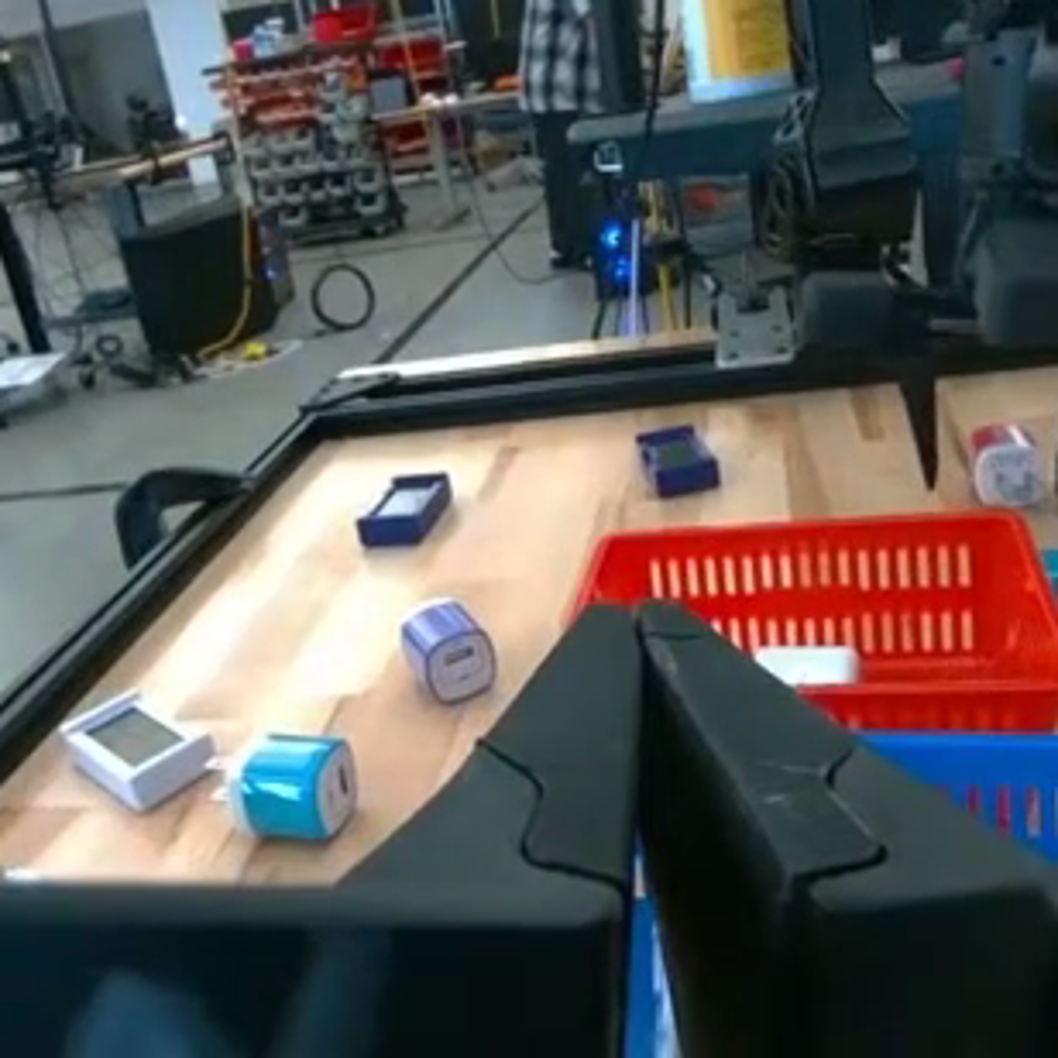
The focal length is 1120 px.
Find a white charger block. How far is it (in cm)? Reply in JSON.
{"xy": [145, 753], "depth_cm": 42.2}
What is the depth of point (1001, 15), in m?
0.441
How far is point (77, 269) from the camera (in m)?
4.794
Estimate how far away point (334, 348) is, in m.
4.132
